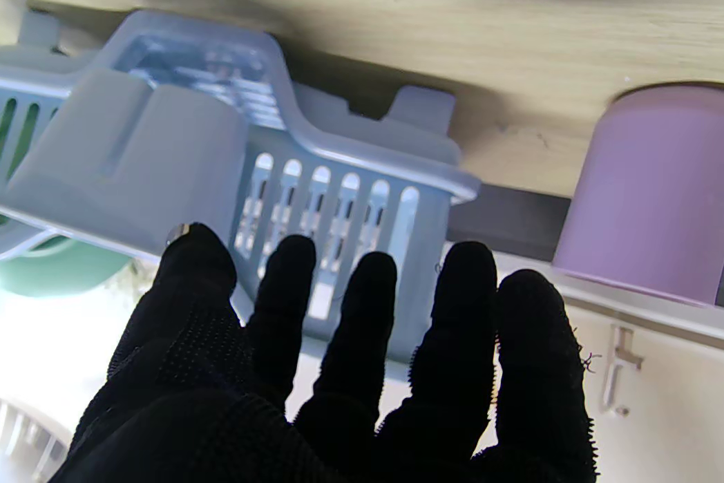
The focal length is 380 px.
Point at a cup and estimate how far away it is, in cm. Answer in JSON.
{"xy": [655, 193], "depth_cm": 18.0}
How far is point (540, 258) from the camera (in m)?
0.516
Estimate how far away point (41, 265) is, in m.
0.283
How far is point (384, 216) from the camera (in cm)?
25.1
